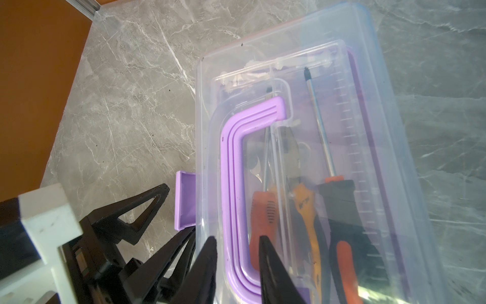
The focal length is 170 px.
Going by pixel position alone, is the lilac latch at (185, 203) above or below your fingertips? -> above
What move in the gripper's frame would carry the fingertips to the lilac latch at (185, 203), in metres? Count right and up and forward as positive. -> -0.049, -0.034, 0.066
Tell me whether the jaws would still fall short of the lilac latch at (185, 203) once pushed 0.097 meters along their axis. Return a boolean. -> false
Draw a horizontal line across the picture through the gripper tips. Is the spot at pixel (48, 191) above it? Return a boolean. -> true
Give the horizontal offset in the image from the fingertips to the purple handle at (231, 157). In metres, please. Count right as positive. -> -0.003
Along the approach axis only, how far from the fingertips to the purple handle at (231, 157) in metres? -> 0.051
